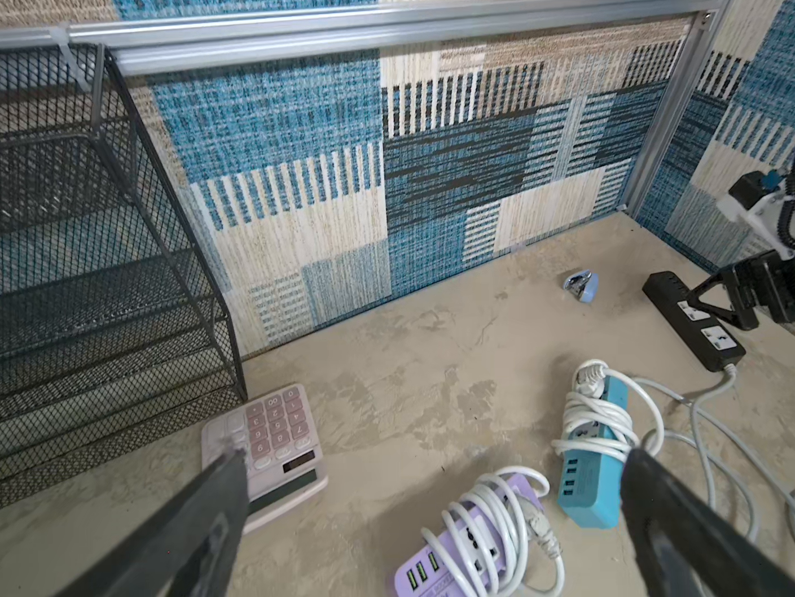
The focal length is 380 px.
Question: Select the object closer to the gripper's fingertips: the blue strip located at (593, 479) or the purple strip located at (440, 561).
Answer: purple strip

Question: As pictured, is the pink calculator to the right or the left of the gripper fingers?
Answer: left

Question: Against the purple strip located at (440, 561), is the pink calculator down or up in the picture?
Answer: up

